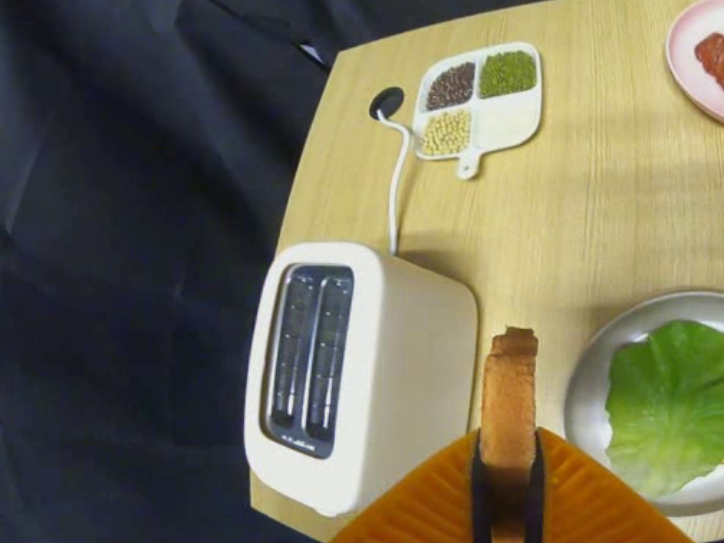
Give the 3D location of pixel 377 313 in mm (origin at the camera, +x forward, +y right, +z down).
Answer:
(305, 9, 31)

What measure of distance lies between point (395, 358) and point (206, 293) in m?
0.753

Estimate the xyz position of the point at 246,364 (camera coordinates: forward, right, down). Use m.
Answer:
(1.025, -0.269, 0.233)

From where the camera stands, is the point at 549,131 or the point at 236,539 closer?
the point at 549,131

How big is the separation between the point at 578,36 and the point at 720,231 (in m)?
0.330

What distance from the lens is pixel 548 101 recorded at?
0.451 metres

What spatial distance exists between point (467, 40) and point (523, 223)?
13.34 inches

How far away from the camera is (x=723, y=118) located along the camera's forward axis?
0.303 metres

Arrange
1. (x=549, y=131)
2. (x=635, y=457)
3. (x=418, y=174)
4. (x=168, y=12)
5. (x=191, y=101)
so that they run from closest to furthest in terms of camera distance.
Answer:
(x=635, y=457) → (x=549, y=131) → (x=418, y=174) → (x=168, y=12) → (x=191, y=101)

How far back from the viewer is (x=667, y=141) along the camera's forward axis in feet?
1.158

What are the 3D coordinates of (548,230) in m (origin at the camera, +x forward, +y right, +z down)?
(0.410, 0.171, -0.043)

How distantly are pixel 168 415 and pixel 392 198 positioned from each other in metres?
0.713

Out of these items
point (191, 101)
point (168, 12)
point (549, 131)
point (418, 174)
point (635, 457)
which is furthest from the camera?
point (191, 101)

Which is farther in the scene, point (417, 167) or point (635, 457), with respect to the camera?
point (417, 167)

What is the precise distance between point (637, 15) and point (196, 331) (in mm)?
989

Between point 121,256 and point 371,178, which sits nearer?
point 371,178

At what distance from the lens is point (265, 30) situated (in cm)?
86.7

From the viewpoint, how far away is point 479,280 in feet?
1.450

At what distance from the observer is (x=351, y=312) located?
1.031ft

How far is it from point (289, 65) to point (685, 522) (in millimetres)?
1091

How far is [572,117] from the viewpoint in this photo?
16.77 inches

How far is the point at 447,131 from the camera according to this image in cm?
50.5

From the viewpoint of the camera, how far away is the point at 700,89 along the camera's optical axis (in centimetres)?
33.2
